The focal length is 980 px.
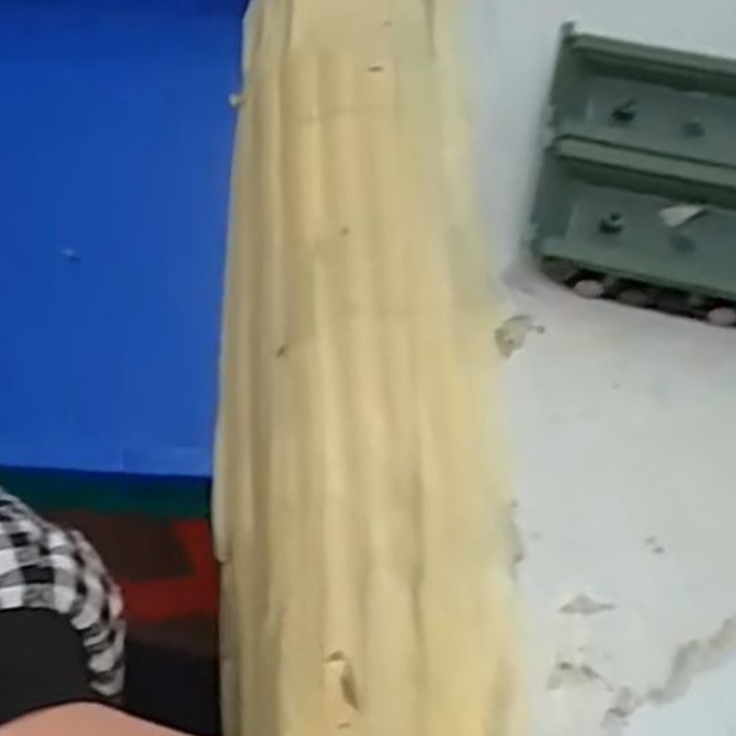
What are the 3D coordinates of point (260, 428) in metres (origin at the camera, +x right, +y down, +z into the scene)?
(-0.030, 0.017, 0.270)

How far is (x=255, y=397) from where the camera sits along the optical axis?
0.275 meters

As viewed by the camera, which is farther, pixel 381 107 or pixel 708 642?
pixel 381 107

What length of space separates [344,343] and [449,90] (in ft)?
0.350

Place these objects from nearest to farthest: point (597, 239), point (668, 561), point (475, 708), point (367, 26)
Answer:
point (475, 708) → point (668, 561) → point (597, 239) → point (367, 26)

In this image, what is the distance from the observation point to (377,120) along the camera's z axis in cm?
31.7

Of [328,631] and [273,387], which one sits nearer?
[328,631]

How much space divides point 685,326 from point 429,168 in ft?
0.295

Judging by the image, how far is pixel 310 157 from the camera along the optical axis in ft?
1.007

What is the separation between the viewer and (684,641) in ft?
0.824

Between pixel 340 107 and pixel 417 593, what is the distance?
15.8cm

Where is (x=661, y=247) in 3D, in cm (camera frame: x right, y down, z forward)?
(8.5, -3.5, 29.5)

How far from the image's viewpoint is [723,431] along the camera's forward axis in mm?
279

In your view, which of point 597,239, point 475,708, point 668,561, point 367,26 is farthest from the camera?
point 367,26

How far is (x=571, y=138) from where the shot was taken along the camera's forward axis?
0.300 metres

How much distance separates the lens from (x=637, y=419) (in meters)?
0.279

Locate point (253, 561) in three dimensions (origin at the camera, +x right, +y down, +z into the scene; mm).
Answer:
(-31, 52, 258)

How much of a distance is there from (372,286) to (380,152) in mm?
50

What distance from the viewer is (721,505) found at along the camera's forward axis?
26.9 centimetres

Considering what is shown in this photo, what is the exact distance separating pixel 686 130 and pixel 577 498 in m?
0.124

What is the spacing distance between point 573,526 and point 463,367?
5.2 cm

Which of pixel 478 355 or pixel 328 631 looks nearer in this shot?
pixel 328 631

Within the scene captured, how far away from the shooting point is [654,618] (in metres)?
0.253
